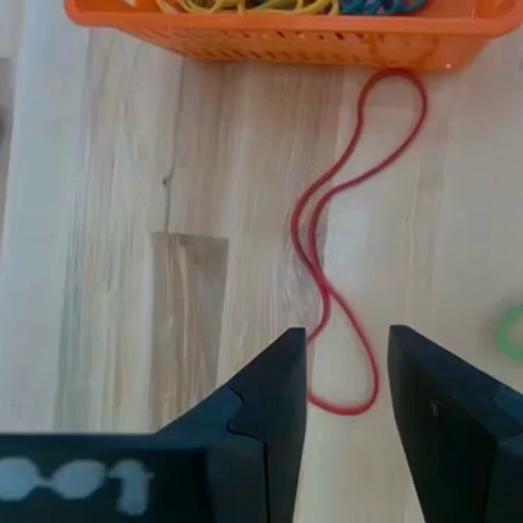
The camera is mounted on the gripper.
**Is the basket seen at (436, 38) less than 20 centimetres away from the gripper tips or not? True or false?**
true

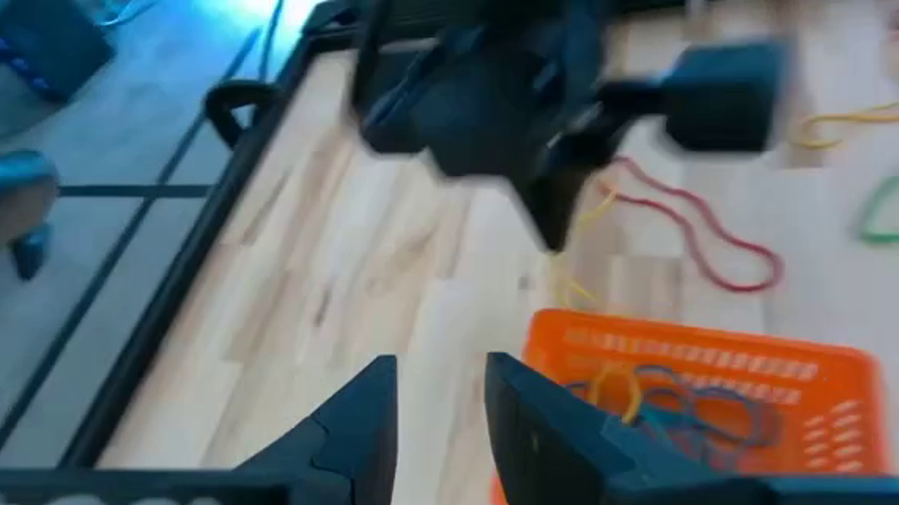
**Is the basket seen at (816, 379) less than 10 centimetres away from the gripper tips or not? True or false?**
false

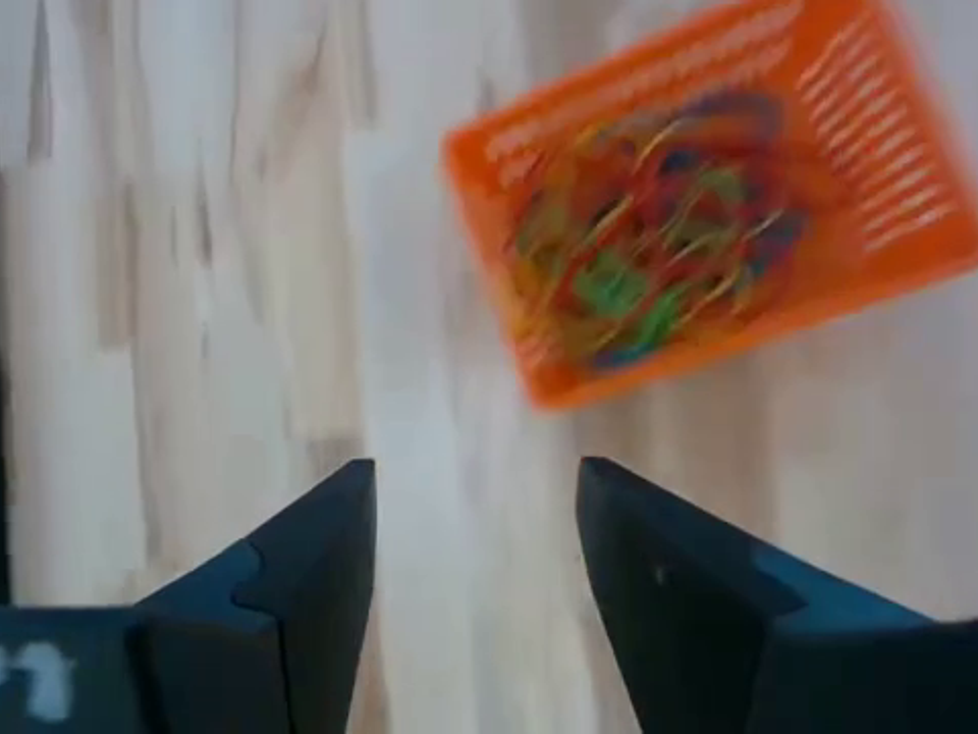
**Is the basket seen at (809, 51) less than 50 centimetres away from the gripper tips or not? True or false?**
true

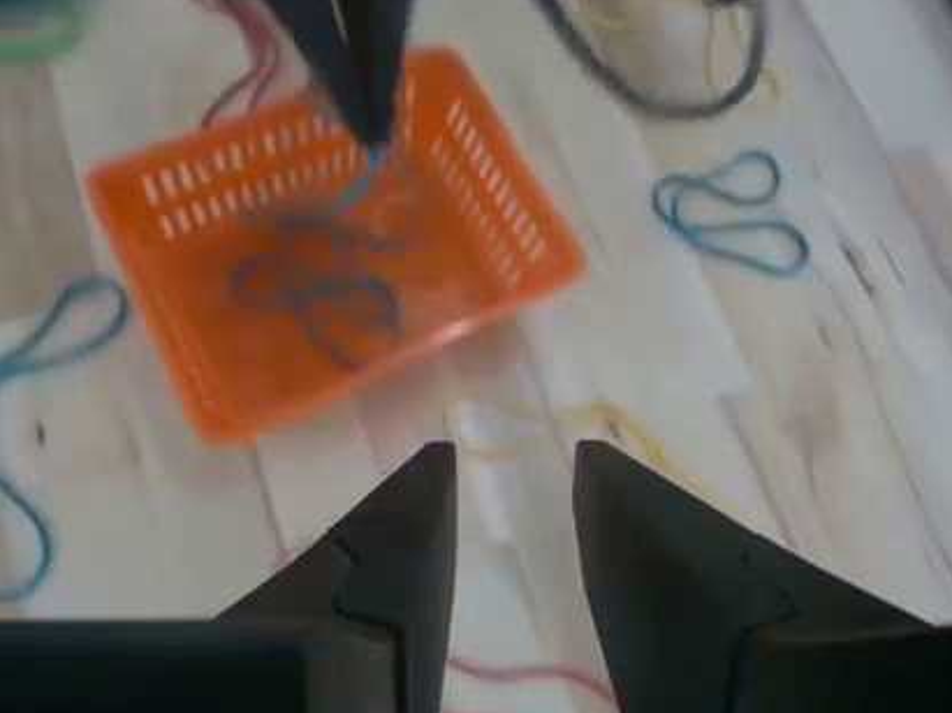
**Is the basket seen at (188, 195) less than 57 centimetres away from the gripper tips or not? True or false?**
true

